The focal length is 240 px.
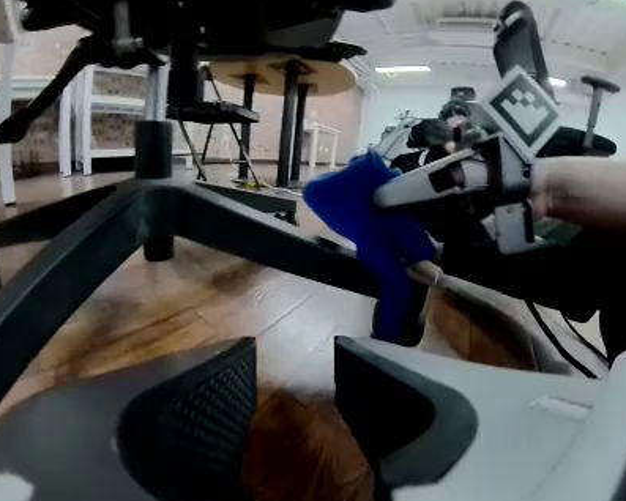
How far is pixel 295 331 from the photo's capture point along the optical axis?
295 millimetres

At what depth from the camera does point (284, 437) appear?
0.172 meters

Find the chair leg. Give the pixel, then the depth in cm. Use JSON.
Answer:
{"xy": [256, 233], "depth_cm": 24.0}

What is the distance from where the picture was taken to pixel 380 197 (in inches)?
8.68

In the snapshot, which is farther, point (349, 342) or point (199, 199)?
point (199, 199)

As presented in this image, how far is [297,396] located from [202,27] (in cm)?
43.2

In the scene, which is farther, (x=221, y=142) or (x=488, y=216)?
(x=221, y=142)

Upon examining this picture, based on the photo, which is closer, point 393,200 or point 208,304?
point 393,200

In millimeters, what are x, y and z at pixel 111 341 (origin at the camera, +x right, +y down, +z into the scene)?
(-227, 112, 215)

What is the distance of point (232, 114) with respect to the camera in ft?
3.037

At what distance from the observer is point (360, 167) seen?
0.220 meters

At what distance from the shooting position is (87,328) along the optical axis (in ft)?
0.714

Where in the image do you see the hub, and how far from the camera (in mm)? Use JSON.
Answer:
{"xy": [156, 216], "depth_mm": 235}

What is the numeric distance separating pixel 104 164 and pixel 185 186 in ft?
7.537

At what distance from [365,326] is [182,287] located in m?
0.276

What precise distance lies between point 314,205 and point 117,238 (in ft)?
0.634

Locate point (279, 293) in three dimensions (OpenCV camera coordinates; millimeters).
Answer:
(-50, 68, 365)

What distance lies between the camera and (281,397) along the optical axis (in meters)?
0.207

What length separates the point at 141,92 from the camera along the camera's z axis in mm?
1821
